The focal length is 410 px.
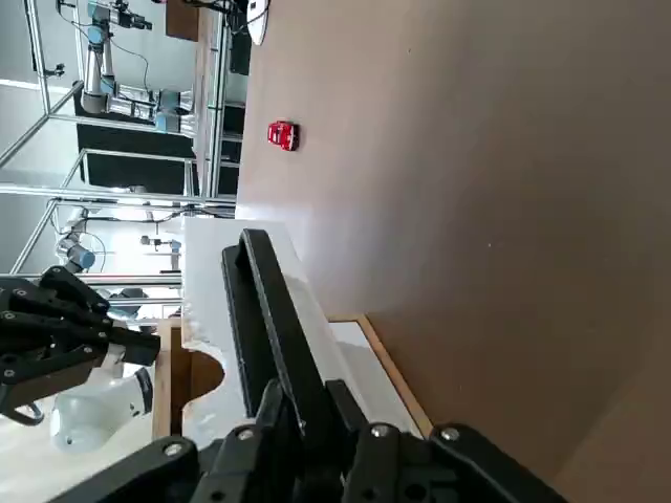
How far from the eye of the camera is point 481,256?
0.278m

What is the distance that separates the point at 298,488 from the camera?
0.124 metres

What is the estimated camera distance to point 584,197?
0.208 metres

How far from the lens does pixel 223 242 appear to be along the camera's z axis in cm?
28.7

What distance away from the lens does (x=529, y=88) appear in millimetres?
242

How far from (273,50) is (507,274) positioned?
829 mm

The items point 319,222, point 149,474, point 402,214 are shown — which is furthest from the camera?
point 319,222

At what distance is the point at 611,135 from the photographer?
0.195 m

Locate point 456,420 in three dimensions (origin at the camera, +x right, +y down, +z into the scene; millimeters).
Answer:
(88, 123, 297)

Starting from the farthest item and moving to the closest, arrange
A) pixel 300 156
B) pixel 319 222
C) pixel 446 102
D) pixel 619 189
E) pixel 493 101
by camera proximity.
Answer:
pixel 300 156 > pixel 319 222 > pixel 446 102 > pixel 493 101 > pixel 619 189

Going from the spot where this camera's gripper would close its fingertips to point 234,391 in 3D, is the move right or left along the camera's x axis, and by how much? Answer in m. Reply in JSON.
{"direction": "left", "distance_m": 0.037}

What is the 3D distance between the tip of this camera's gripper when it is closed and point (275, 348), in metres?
0.024

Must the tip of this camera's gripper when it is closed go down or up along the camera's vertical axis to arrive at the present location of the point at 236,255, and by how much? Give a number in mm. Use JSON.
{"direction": "up", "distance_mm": 53}

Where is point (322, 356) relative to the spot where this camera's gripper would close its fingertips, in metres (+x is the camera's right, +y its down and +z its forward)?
(0.001, -0.003, 0.046)

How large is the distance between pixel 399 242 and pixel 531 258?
15.2 cm

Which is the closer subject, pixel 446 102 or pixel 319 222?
pixel 446 102

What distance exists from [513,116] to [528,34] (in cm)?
4.8

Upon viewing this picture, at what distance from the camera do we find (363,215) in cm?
45.3

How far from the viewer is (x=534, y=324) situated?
23.6 centimetres

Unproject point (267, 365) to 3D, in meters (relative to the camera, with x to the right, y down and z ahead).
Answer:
(-0.031, 0.050, 0.180)

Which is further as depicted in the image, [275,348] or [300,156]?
[300,156]

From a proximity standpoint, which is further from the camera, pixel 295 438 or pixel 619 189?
pixel 619 189

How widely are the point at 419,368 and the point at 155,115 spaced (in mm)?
2704

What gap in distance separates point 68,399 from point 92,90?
2.179 metres

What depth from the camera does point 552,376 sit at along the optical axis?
22.4 centimetres

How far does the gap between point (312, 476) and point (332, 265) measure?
0.416 meters

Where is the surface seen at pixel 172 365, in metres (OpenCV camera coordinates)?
(-0.134, 0.092, 0.330)
